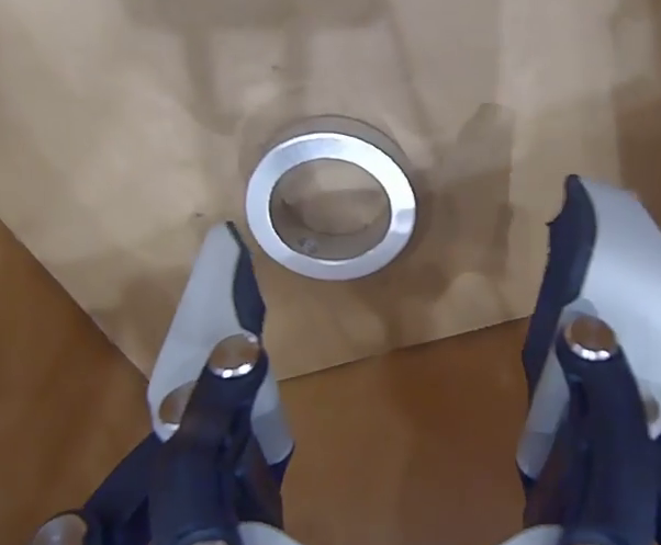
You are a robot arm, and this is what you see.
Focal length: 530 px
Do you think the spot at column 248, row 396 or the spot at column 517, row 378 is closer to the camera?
the spot at column 248, row 396
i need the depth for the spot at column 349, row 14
5.1 inches
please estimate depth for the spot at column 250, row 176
5.9 inches
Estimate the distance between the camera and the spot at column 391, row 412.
7.5 inches
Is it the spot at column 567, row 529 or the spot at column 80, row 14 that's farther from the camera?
the spot at column 80, row 14
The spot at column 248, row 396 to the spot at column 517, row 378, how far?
4.7 inches
